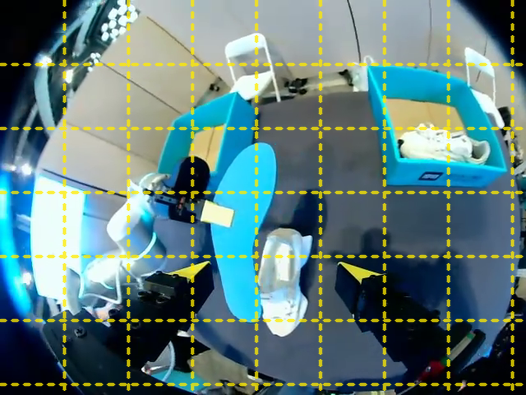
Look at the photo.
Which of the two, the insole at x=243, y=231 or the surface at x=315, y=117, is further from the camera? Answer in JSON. {"estimate": "surface at x=315, y=117"}
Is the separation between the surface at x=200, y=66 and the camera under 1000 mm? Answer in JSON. {"estimate": false}
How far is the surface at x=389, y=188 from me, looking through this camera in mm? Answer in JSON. {"estimate_mm": 364}
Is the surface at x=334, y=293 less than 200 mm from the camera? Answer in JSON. {"estimate": false}
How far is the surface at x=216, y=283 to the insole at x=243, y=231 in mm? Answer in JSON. {"estimate_mm": 427}
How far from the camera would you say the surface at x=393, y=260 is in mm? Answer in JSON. {"estimate_mm": 326}
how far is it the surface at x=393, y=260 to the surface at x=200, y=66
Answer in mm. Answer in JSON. {"estimate_mm": 2961}
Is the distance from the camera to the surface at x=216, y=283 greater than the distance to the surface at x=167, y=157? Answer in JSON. {"estimate": false}
